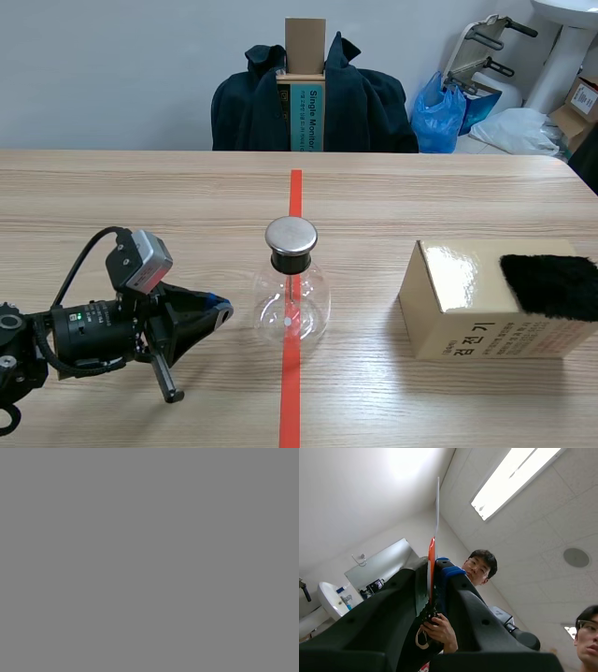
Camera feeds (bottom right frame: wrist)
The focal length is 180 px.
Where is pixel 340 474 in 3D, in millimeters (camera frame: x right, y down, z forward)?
(-767, -582, 1246)

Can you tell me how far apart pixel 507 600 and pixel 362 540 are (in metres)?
2.172

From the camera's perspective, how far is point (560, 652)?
2.446 m

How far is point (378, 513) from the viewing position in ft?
6.542

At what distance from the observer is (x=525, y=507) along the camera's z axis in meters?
1.579

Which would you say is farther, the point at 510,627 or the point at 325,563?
the point at 325,563

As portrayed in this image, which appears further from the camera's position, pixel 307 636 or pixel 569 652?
pixel 569 652

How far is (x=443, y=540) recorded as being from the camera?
8.876ft

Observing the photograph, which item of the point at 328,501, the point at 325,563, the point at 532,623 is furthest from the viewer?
the point at 532,623

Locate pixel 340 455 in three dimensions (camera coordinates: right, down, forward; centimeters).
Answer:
(-69.1, -64.9, 112.5)

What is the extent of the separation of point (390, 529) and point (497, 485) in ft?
4.957

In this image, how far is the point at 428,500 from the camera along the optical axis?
96.74 inches

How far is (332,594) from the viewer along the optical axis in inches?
77.47

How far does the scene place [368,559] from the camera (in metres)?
2.338

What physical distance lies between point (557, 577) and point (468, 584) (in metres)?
1.943

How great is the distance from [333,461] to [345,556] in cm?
143.5

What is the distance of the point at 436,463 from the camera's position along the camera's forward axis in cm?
181.6

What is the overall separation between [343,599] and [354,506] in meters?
1.179

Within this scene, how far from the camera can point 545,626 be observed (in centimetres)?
236.2

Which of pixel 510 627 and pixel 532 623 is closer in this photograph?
pixel 510 627

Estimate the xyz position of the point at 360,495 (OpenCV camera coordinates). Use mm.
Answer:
(-778, -546, 1541)

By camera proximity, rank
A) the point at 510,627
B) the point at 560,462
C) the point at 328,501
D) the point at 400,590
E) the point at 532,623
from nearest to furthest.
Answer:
the point at 400,590
the point at 510,627
the point at 560,462
the point at 328,501
the point at 532,623

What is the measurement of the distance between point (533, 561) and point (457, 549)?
3.827 ft
